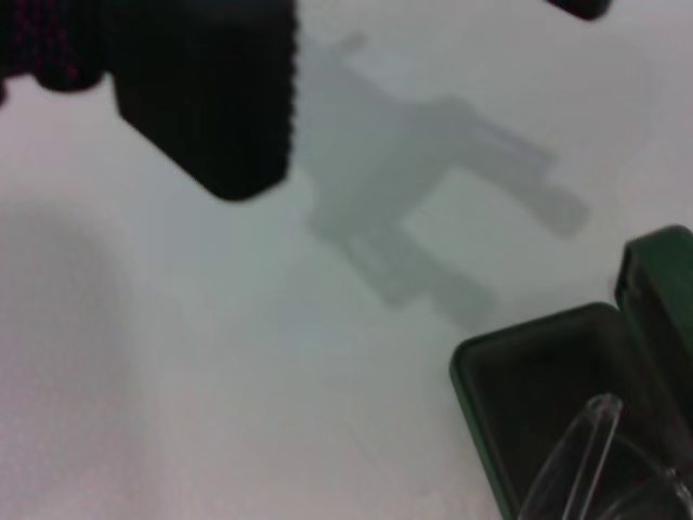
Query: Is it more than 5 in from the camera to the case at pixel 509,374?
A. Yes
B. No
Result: A
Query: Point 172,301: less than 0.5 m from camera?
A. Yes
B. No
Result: A
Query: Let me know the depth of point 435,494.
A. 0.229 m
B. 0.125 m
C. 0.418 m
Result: A
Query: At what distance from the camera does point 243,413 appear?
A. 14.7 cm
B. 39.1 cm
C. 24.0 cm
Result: C
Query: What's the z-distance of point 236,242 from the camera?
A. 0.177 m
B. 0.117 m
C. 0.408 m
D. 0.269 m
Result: D
